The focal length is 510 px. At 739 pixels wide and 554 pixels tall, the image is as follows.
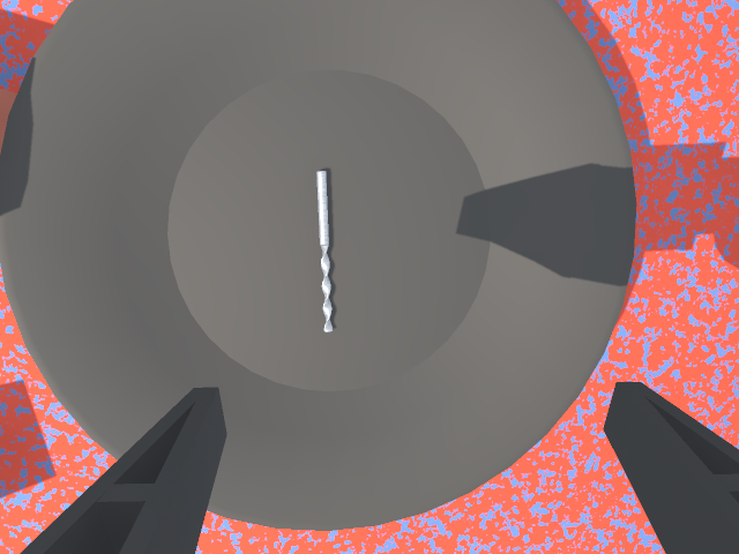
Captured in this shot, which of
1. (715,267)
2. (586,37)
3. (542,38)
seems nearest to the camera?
(542,38)

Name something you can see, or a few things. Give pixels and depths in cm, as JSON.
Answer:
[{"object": "plate", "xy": [225, 249], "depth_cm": 17.8}]

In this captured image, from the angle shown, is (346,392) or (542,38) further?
(346,392)

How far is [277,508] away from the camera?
0.580 feet

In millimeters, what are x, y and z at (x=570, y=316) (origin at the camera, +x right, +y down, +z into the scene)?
(72, 14, 180)

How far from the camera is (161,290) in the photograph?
176 mm

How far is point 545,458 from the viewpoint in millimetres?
211

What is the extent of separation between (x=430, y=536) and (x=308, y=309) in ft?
0.361

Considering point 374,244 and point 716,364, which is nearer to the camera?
point 374,244

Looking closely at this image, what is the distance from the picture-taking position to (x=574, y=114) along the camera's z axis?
0.167 metres

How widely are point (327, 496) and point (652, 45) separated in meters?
0.201

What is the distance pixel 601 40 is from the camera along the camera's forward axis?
0.600 feet

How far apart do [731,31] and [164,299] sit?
0.228 metres

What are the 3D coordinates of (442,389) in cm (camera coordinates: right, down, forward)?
(2.8, 4.2, 19.1)

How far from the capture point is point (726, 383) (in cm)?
21.4

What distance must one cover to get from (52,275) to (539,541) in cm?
21.4

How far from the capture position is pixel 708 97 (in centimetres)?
19.1

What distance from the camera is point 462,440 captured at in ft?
0.608
